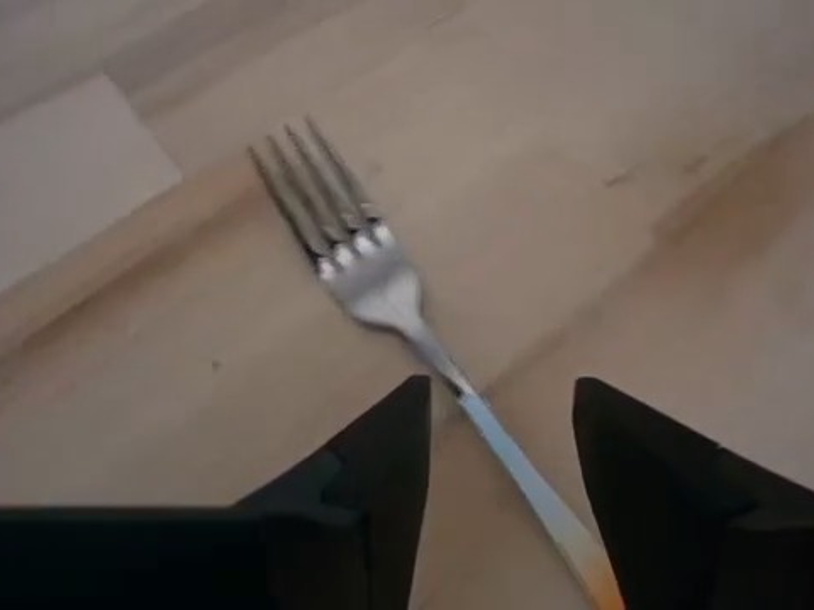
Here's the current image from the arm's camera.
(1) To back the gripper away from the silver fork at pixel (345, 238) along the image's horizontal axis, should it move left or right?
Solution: Right
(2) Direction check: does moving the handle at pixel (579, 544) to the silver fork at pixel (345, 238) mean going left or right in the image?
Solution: Left
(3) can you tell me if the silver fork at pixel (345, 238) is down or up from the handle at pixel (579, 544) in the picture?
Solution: Up
